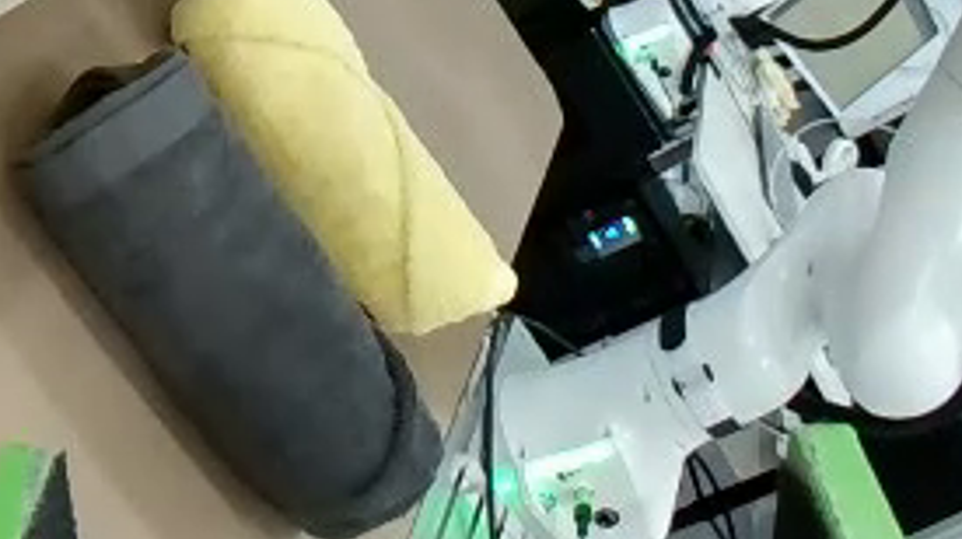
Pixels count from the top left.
1. width of the dark grey towel @ (152, 194)? Answer in centimeters. Round it. Digits only.
9
2. distance camera the dark grey towel @ (152, 194)
Answer in centimeters. Round it. Digits only.
47
3. Can you estimate how long the dark grey towel @ (152, 194) is? Answer in centimeters. Round it. Digits only.
22
4. How much distance lies between the yellow towel @ (260, 29) and the dark grey towel @ (152, 194), point to point? Answer in centimeters. Round it. Digits only.
17
